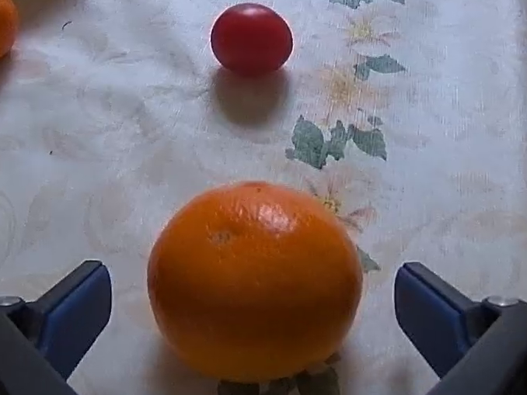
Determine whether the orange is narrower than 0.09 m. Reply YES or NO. YES.
